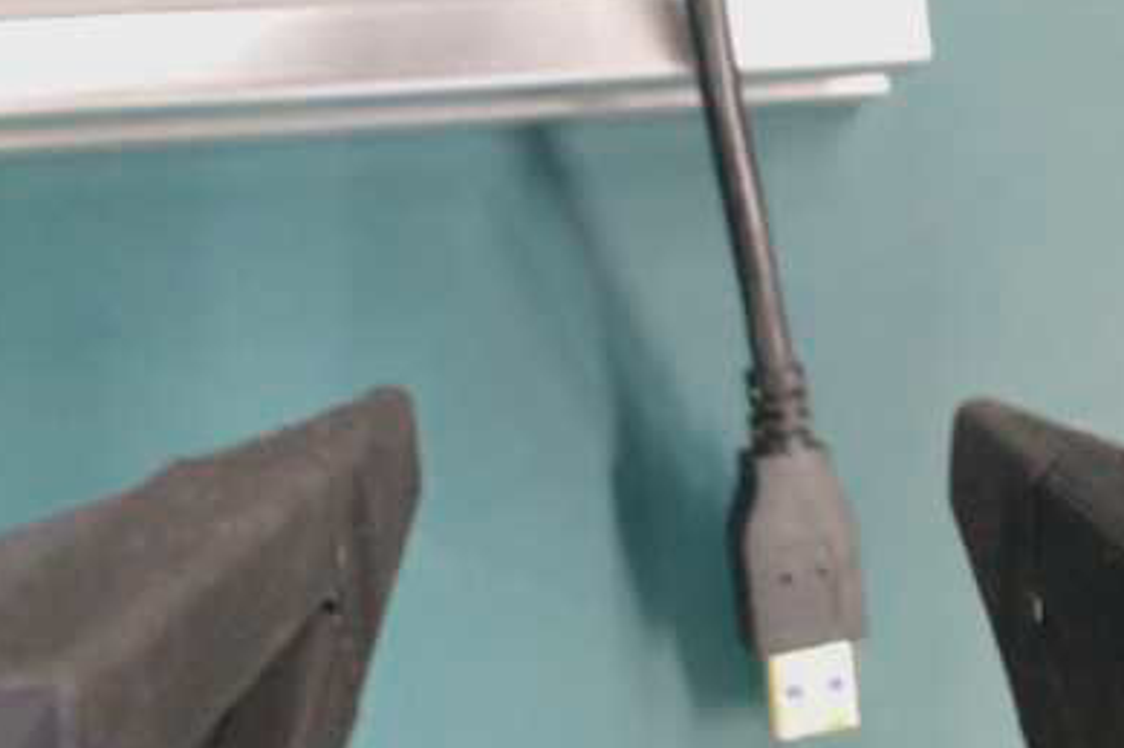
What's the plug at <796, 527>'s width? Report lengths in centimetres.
Best guess: 1.7 centimetres.
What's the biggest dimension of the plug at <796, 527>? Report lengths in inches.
Somewhere around 1.6 inches.
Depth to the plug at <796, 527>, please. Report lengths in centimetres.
Maybe 24.6 centimetres.
